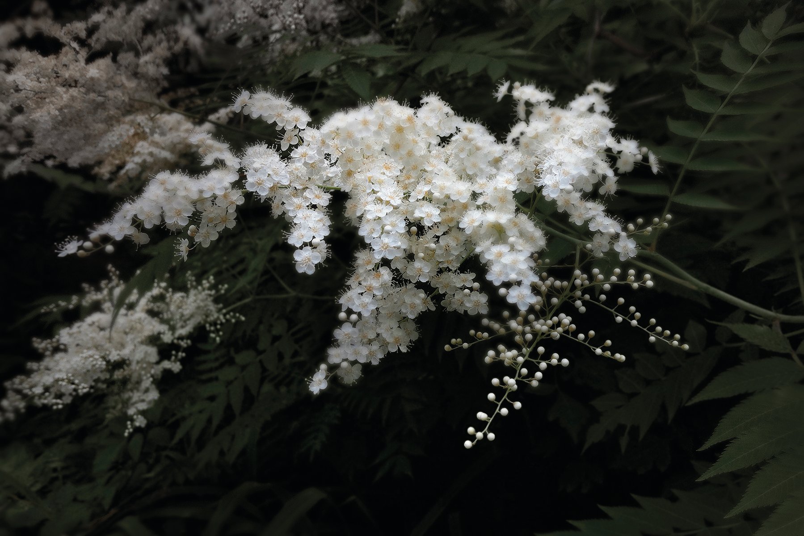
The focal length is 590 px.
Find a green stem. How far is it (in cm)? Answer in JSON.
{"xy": [702, 136], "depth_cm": 24.5}
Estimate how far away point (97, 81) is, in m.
0.297
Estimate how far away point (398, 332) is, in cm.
22.5
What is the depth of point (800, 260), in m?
0.265
